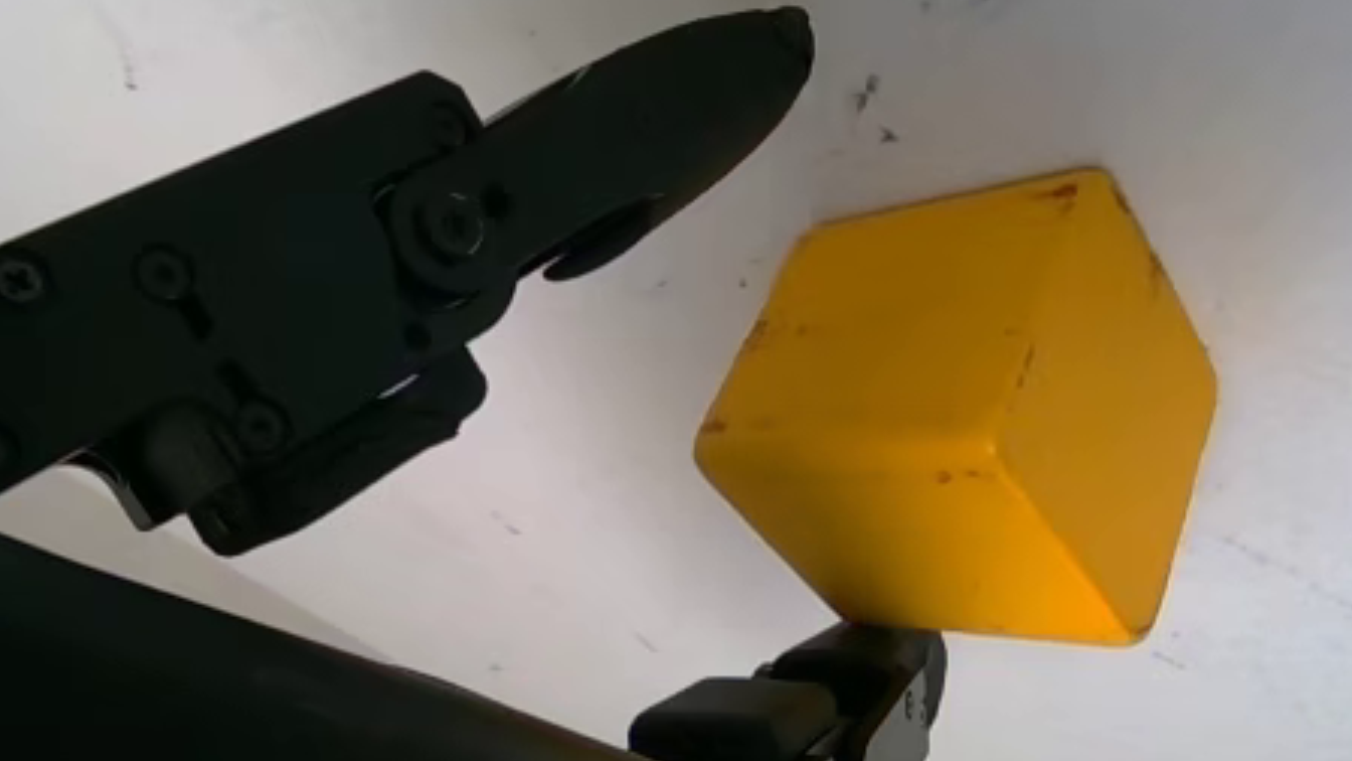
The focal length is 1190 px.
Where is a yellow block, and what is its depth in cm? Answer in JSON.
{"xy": [961, 415], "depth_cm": 14.1}
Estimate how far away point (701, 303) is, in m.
0.225
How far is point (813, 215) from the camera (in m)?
0.191
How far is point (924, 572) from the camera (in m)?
0.164
